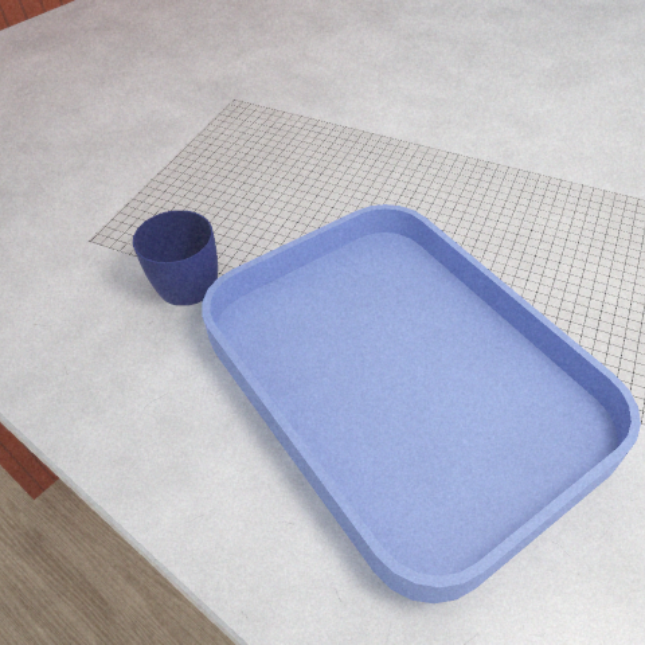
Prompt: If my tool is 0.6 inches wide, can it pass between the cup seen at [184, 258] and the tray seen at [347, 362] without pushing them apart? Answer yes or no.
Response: No

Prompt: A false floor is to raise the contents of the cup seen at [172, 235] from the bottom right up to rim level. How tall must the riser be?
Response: Roughly 1.6 inches

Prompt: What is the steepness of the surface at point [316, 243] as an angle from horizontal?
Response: Roughly 89°

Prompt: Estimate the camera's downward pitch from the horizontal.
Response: Roughly 50°

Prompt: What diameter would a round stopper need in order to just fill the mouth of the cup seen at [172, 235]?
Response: Roughly 1.9 inches

